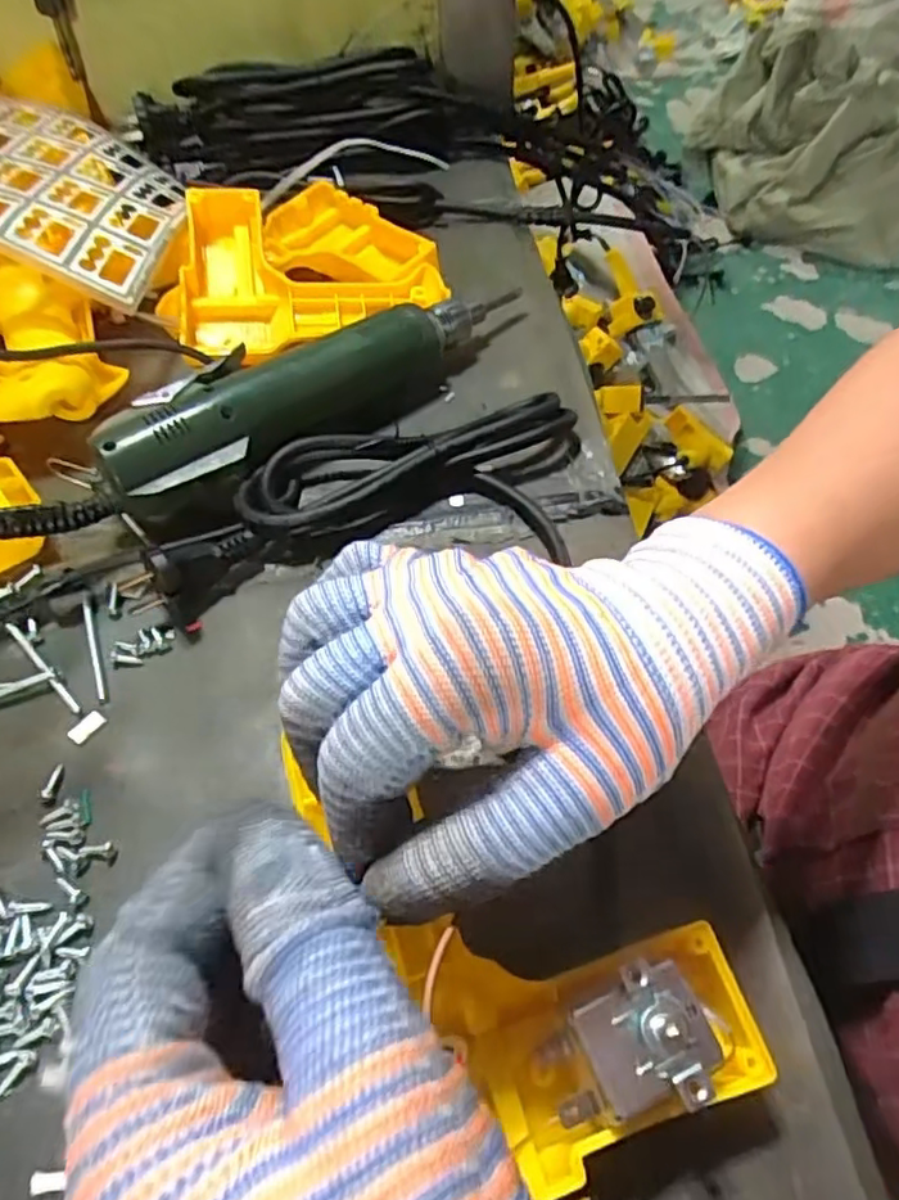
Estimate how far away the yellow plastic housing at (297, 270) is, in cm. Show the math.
Opposite edges: (174, 290), (442, 274)
Real size ≈ 16.3 cm
Size in pixels = sqrt((442 - 174)^2 + (290 - 274)^2) = 268 px
Focal length ≈ 750 px
Depth = focal length * real size / size in pixels = 750 * 16.3 / 268 = 45.6 cm
